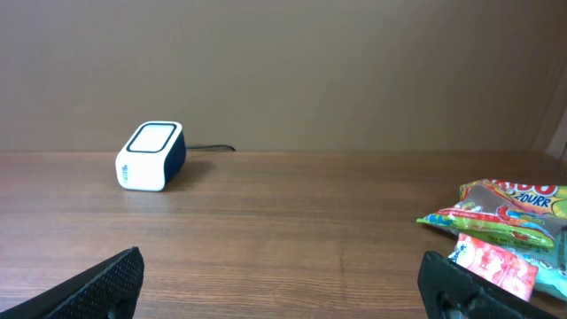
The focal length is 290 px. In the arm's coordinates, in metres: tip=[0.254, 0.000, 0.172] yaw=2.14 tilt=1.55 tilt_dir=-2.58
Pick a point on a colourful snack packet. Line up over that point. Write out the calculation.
Colourful snack packet: at (493, 262)
Where the gripper would land: below the picture
Offset right in the picture ≈ 0.206 m
Offset up in the picture ≈ 0.140 m
Picture right, in the arm's axes = (cos(yaw), sin(yaw)) = (cos(2.14), sin(2.14)) = (-0.539, 0.842)
Picture up, in the arm's axes = (-sin(yaw), cos(yaw)) = (-0.842, -0.539)
Move = offset right · picture right + offset up · picture up = 0.206 · (-0.539, 0.842) + 0.140 · (-0.842, -0.539) = (-0.229, 0.098) m
Goal = tip + move = (0.254, 0.000) + (-0.229, 0.098) = (0.025, 0.098) m
Length of the move = √((-0.229)² + 0.098²) = 0.249 m
Already lined up (within 0.02 m)? 0.249 ≥ 0.02, so no
